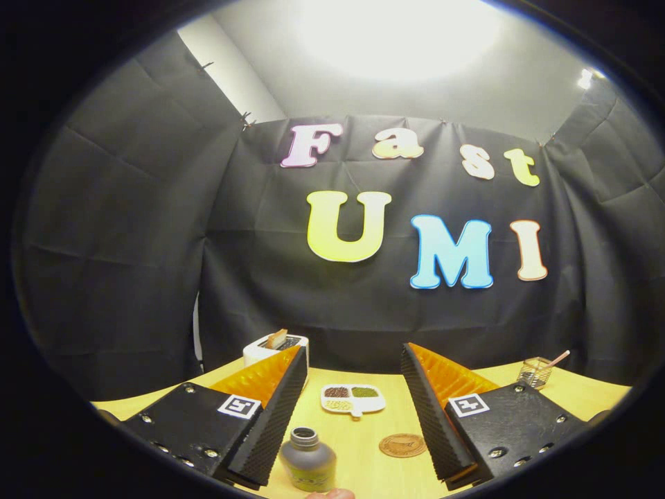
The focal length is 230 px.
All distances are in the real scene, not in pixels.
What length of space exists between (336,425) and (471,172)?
1.161 m

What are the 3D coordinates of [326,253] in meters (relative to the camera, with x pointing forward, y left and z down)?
(0.805, 0.021, 0.015)

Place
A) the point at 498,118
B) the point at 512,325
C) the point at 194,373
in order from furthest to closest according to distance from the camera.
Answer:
1. the point at 498,118
2. the point at 194,373
3. the point at 512,325

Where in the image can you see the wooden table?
[363, 471]

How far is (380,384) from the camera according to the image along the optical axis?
554 millimetres

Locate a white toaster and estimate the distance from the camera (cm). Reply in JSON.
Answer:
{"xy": [274, 346], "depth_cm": 48.7}

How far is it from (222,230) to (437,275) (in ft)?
2.887

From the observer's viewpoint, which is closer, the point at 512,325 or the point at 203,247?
the point at 512,325

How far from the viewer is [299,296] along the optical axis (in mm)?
775

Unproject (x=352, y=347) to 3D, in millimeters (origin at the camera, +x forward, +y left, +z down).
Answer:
(709, -63, 384)

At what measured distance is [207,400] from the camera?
63 mm

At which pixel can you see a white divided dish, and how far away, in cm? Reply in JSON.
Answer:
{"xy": [353, 399], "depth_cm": 44.2}

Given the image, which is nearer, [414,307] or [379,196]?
[414,307]

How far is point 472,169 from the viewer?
2.789 ft

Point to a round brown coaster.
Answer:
[402,445]

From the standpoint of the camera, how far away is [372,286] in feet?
2.485

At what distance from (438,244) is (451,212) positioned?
175 mm

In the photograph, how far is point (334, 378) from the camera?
0.601 metres

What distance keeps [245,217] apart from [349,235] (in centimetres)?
43.9

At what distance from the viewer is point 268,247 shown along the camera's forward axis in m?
0.836

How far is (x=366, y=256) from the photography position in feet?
2.574

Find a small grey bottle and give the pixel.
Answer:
(308,461)

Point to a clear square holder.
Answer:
[535,373]
